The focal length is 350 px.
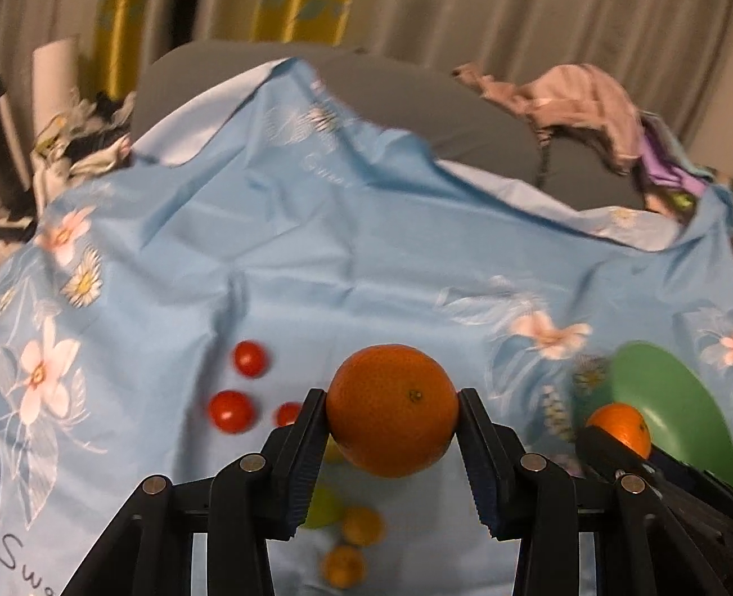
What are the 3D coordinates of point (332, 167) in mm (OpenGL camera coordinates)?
(-56, 206, -524)

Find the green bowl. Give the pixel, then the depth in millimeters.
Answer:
(673, 411), 257 millimeters

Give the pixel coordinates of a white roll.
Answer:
[54, 74]

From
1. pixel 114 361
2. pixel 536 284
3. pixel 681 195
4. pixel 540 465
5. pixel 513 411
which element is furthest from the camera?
pixel 681 195

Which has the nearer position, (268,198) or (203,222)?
(203,222)

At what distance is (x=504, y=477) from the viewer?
0.067 metres

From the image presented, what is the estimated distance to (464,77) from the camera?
0.548m

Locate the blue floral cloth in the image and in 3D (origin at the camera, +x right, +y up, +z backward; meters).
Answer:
(313, 259), at (-0.051, 0.036, -0.326)

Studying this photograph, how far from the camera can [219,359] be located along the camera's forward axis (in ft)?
0.806

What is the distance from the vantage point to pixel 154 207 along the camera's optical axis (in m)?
0.353

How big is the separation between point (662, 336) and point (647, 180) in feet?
1.081

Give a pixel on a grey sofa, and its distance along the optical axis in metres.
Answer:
[397, 96], 0.494 metres

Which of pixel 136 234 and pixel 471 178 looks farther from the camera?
pixel 471 178

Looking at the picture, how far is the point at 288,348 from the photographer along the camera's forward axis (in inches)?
11.12

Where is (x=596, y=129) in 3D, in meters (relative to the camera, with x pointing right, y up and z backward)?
(0.411, 0.316, -0.477)

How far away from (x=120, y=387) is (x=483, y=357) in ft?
1.042

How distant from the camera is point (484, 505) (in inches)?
2.79

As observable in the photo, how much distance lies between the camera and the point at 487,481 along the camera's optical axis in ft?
0.234

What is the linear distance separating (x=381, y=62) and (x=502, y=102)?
9.02 inches

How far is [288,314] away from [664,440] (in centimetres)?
42.4

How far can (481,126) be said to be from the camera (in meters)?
0.522
